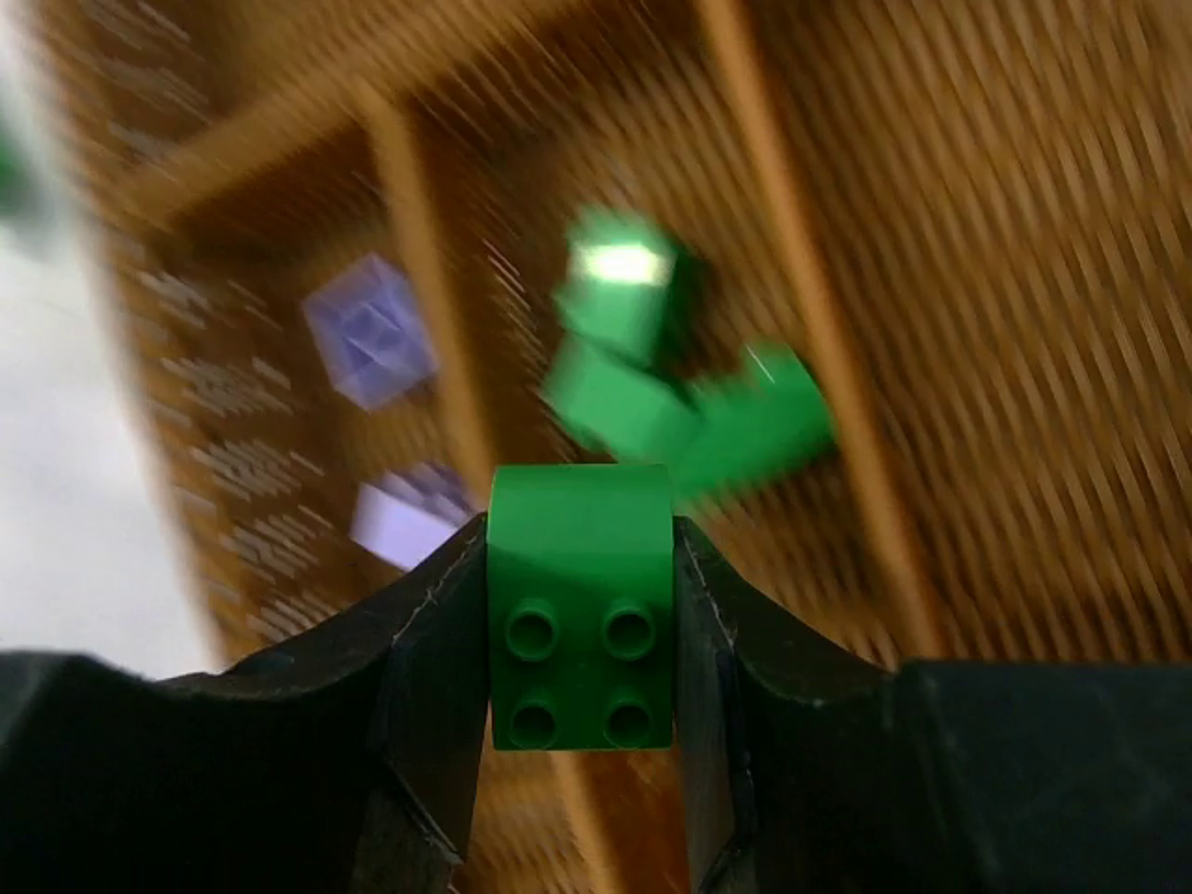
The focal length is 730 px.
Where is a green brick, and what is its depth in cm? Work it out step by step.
Position in the image: (582, 535)
Opposite edges: (580, 466), (580, 749)
Apparent size = 749 - 466 = 283 px
Actual size ≈ 4.9 cm
Distance from the camera = focal length · actual size / apparent size = 730 · 4.9 / 283 = 12.6 cm
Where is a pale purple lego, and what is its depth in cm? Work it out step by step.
Position in the image: (406, 513)
Opposite edges: (365, 548), (450, 473)
Apparent size = √((450 - 365)² + (548 - 473)²) = 113 px
Actual size ≈ 3.3 cm
Distance from the camera = focal length · actual size / apparent size = 730 · 3.3 / 113 = 21.3 cm
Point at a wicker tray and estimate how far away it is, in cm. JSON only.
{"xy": [971, 243], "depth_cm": 18.5}
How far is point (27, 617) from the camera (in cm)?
32.8
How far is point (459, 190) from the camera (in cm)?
20.1
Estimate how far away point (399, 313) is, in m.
0.216
